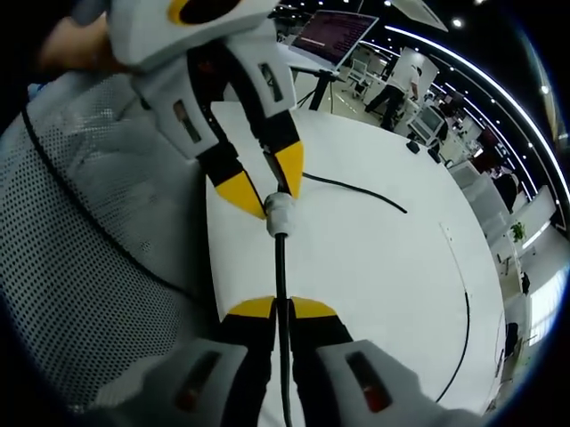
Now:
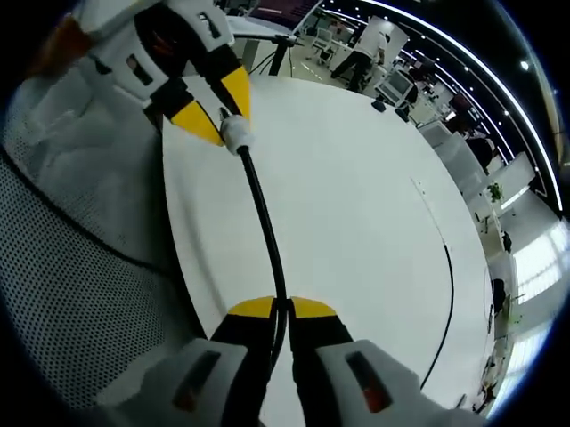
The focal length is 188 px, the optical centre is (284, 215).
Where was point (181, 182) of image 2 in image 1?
[222, 213]
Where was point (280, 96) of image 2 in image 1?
[321, 134]
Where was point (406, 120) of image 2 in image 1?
[438, 161]
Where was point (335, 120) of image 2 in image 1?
[371, 162]
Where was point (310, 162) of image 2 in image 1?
[347, 206]
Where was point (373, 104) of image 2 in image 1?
[408, 145]
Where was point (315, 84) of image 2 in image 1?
[353, 122]
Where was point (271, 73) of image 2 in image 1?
[311, 107]
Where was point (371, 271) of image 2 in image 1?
[393, 316]
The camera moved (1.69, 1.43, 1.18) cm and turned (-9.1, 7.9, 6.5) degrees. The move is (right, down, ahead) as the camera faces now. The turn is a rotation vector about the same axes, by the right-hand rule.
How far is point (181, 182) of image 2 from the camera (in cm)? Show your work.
In image 1: (222, 213)
Lens distortion: too large to triangulate
Depth ≈ 22.2 cm
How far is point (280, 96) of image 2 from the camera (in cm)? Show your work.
In image 1: (321, 134)
Lens distortion: too large to triangulate
Depth ≈ 40.6 cm
